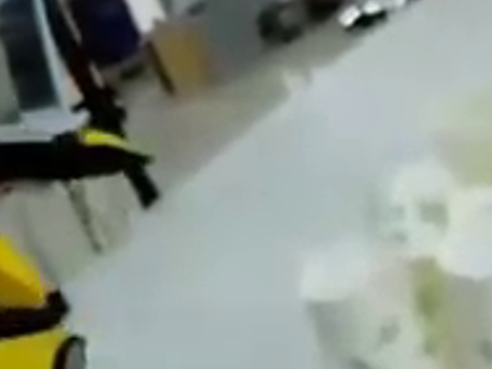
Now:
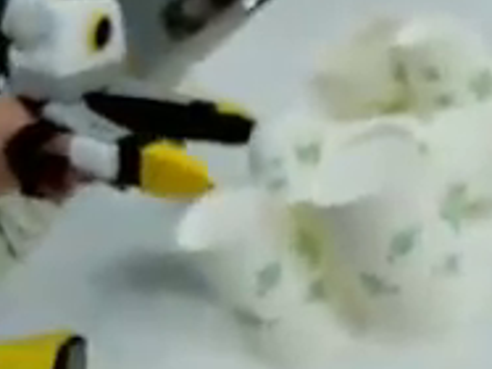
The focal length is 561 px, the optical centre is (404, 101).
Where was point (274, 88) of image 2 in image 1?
[391, 130]
